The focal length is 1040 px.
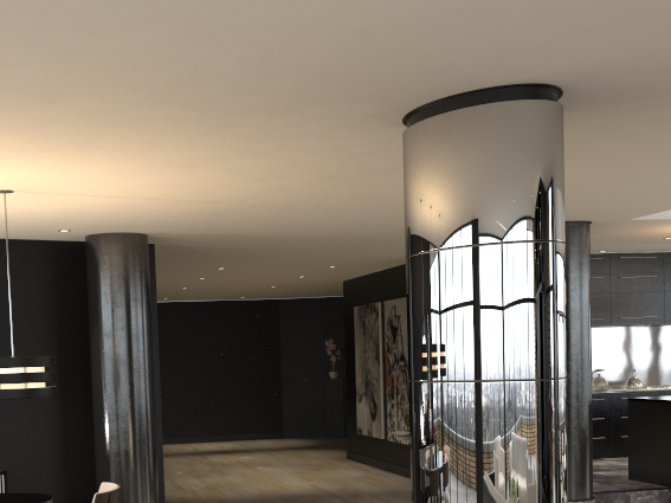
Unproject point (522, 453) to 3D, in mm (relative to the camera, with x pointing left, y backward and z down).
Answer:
(-811, -4530, 873)

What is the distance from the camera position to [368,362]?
1485 cm

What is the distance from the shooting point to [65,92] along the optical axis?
4385 millimetres

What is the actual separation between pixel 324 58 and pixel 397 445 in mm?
10210

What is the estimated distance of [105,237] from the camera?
902cm

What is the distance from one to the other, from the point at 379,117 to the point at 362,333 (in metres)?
10.1

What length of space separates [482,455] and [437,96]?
1.58 m

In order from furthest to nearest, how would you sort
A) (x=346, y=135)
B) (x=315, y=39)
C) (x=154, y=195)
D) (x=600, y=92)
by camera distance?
1. (x=154, y=195)
2. (x=346, y=135)
3. (x=600, y=92)
4. (x=315, y=39)

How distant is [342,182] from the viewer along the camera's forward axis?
7.01m

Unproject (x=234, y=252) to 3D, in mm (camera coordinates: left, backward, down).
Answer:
(1068, -11199, 12)

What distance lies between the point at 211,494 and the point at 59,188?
640cm

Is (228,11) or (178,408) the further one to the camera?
(178,408)

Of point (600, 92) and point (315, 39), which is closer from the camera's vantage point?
point (315, 39)

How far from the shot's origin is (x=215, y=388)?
20.0m

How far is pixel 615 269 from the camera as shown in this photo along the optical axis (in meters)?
13.2

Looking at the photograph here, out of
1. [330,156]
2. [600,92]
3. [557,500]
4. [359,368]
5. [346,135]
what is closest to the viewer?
[557,500]

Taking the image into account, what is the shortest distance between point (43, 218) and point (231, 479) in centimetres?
654

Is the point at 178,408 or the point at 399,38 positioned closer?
the point at 399,38

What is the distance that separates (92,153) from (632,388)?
9.52m

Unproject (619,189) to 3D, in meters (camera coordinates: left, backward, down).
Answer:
(-2.04, -7.95, -0.42)

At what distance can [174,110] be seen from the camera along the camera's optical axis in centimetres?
480

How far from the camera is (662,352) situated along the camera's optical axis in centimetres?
1410

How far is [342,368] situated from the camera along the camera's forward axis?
2036 cm
